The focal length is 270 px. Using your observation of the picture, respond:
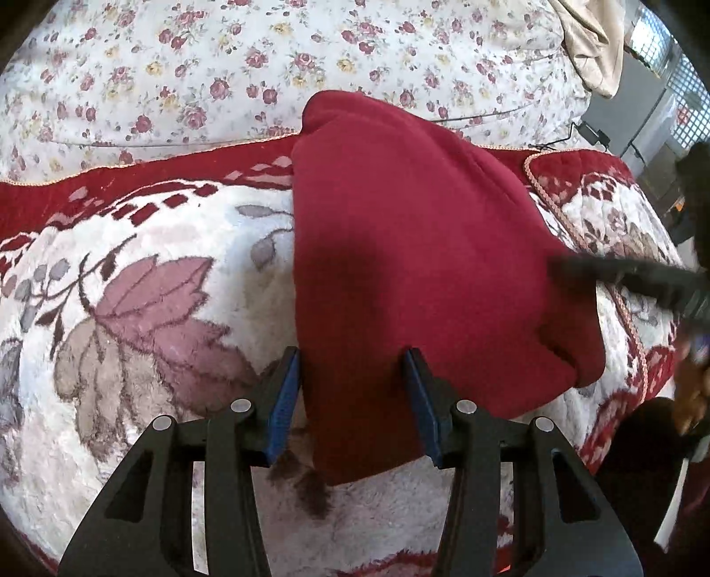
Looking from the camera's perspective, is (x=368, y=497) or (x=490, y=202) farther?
(x=490, y=202)

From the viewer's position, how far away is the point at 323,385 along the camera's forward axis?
0.118 metres

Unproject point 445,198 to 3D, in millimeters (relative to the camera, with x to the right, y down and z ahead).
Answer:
(60, -59, 160)

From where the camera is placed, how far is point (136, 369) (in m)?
0.112

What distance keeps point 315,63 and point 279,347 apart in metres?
0.347

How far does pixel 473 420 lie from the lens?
68mm

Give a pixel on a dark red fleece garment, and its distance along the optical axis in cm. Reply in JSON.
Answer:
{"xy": [412, 248], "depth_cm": 13.9}

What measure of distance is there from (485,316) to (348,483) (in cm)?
11.5

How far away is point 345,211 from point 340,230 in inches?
0.48

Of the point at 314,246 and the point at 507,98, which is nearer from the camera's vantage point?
the point at 314,246

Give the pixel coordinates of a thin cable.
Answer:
[479, 118]

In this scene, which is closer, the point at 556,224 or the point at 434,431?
the point at 434,431

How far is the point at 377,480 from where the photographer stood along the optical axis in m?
0.115

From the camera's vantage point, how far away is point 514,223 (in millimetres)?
164

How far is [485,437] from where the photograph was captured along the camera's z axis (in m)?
0.061

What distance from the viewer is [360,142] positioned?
0.164m

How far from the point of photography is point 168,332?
0.425ft

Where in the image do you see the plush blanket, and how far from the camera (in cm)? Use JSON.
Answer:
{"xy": [146, 310], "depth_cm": 13.3}

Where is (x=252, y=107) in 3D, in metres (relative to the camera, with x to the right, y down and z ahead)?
(-0.125, -0.231, 0.269)

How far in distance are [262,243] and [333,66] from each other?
0.279 metres
